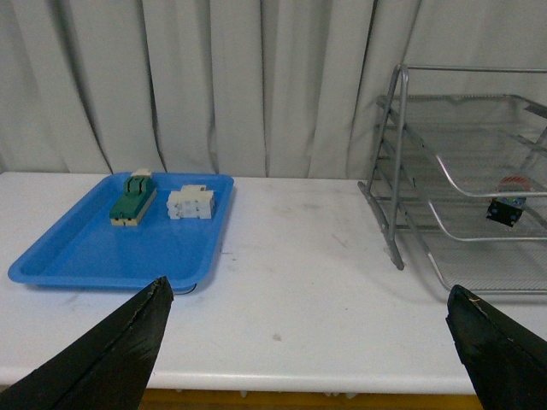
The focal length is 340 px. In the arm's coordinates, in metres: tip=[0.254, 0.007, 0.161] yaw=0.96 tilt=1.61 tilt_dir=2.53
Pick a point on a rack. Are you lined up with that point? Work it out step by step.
Rack: at (428, 145)
Spot straight below the gripper: below the image
Offset right in the image ≈ 0.179 m
Offset up in the image ≈ 0.320 m
Image right, in the arm's axes = (cos(yaw), sin(yaw)) = (cos(0.96), sin(0.96)) = (0.574, 0.819)
Image up, in the arm's axes = (-sin(yaw), cos(yaw)) = (-0.819, 0.574)
Move = offset right · image right + offset up · image up = 0.179 · (0.574, 0.819) + 0.320 · (-0.819, 0.574) = (-0.159, 0.330) m
New position = tip + move = (0.254, 0.007) + (-0.159, 0.330) = (0.095, 0.337) m
Distance to move = √((-0.159)² + 0.330²) = 0.366 m
Lined up (within 0.02 m)? 0.366 ≥ 0.02, so no
